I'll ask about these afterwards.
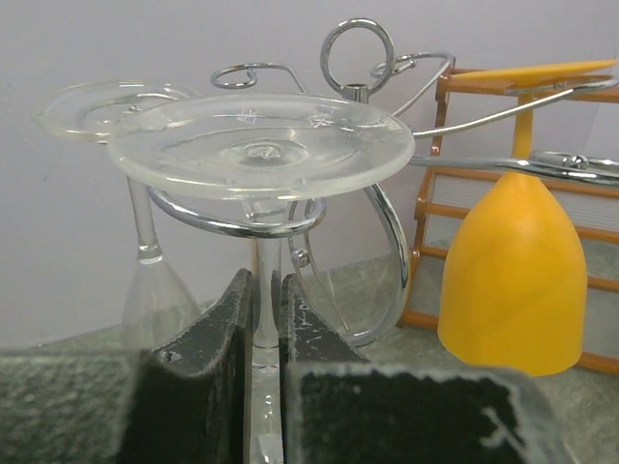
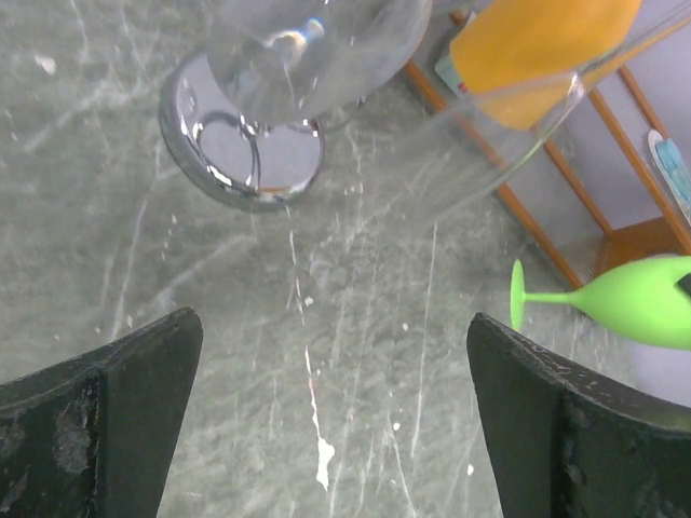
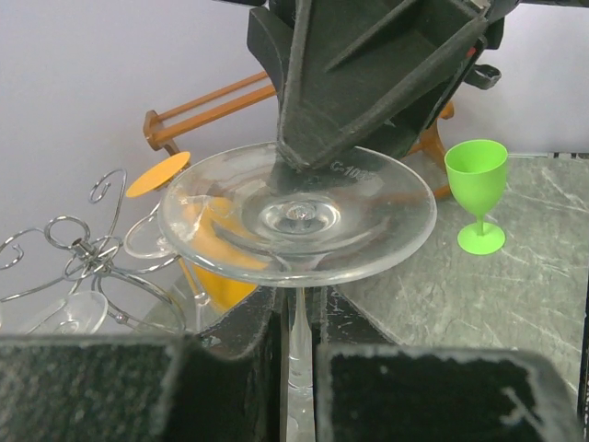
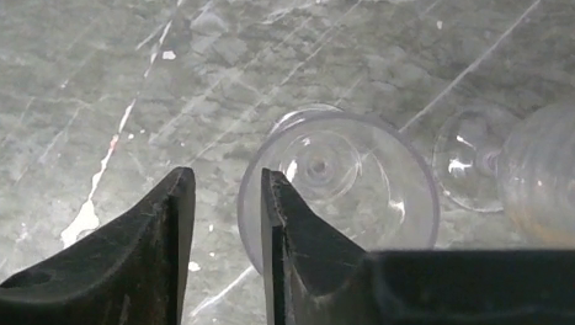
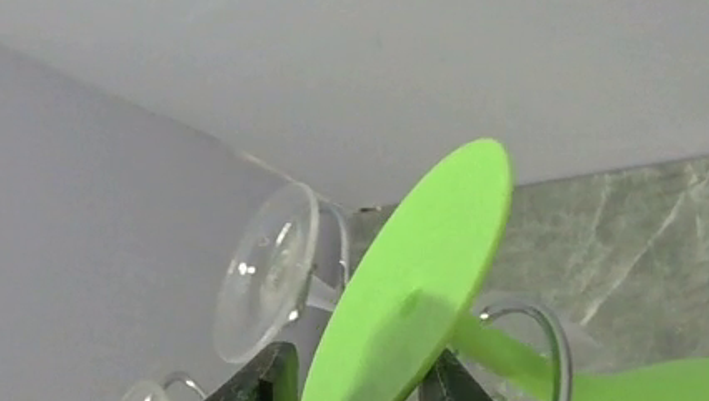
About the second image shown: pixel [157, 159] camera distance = 35.5 cm
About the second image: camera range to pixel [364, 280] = 44.6 cm
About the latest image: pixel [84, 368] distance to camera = 67.0 cm
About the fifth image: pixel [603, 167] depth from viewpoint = 58.9 cm
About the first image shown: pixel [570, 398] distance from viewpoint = 45.3 cm
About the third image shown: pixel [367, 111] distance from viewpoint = 11.5 cm
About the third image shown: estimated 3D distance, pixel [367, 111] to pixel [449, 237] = 60.4 cm
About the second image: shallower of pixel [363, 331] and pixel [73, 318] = pixel [73, 318]
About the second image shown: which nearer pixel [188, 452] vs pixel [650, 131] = pixel [188, 452]
